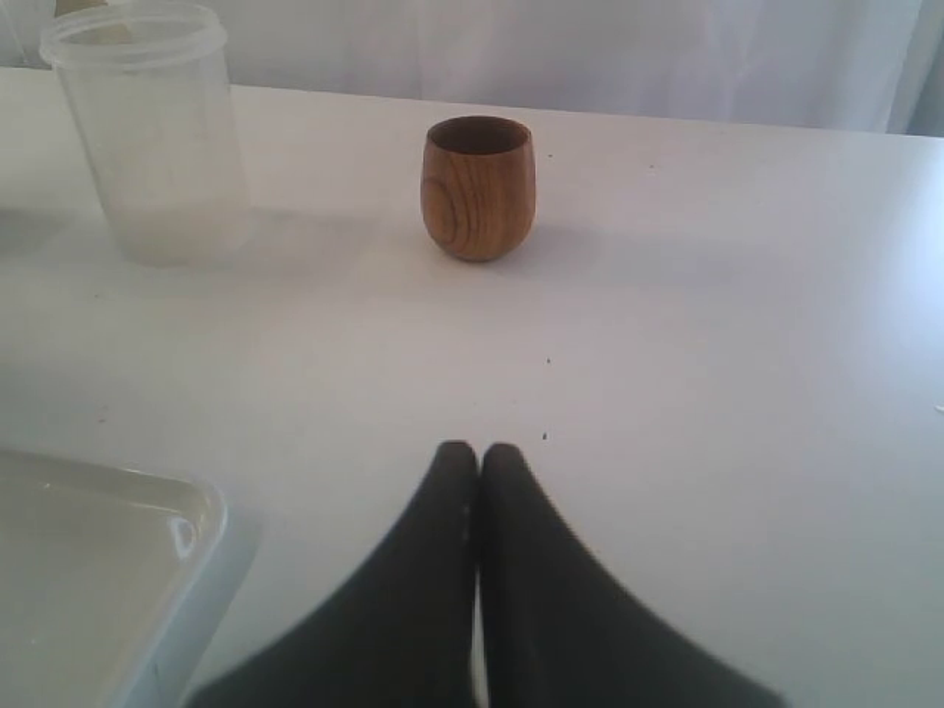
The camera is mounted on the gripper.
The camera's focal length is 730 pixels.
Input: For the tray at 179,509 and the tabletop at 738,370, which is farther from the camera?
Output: tabletop
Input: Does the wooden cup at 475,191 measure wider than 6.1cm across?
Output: yes
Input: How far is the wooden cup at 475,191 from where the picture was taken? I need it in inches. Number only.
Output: 18.8
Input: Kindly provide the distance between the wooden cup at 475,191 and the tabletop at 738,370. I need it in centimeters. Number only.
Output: 19.8
